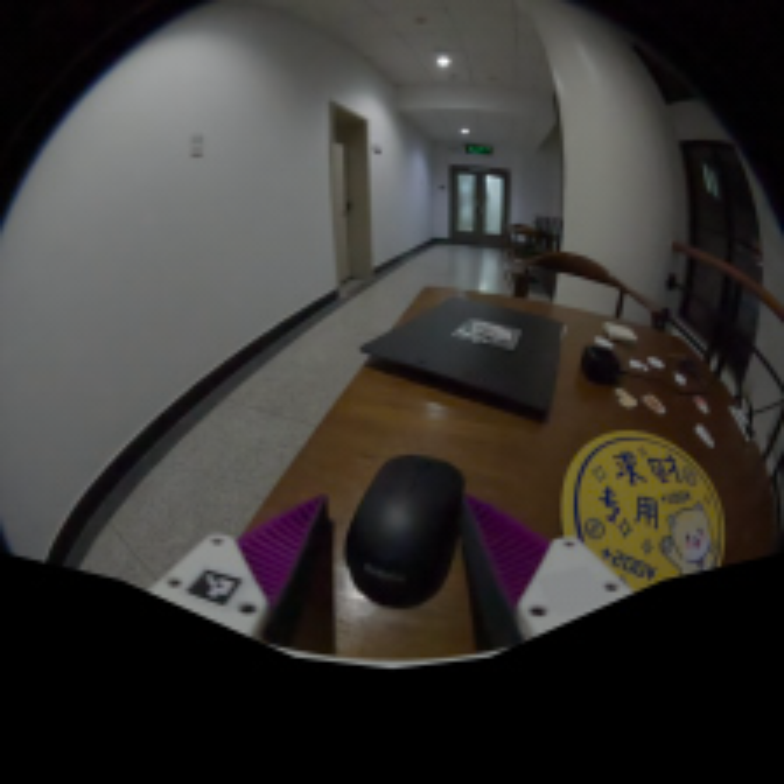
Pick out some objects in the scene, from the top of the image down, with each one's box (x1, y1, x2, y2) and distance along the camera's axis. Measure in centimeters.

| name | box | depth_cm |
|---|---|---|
| beige door | [332, 144, 350, 284] | 302.2 |
| glass double door | [452, 168, 508, 245] | 543.4 |
| wooden chair | [508, 252, 668, 329] | 104.3 |
| black laptop | [360, 298, 564, 416] | 36.1 |
| small black round object | [581, 346, 620, 385] | 32.4 |
| small sticker | [616, 388, 637, 410] | 30.5 |

